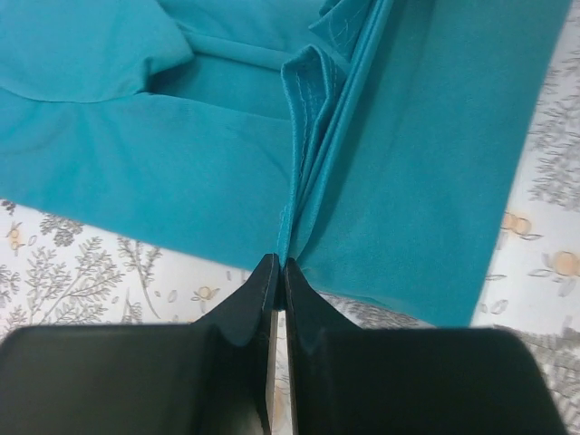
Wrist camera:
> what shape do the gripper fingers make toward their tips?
tapered to a narrow point
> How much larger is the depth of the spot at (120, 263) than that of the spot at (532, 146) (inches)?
It's 2.0in farther away.
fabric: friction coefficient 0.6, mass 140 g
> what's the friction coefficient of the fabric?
the fabric's friction coefficient is 0.6.
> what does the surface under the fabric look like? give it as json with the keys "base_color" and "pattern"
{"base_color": "white", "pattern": "floral"}
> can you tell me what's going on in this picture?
a teal piece of fabric, which looks like a garment, is spread out with some folds on a white floral-patterned surface. two dark gripper fingers reach in from the bottom, with their tips together at a raised fold of the fabric.
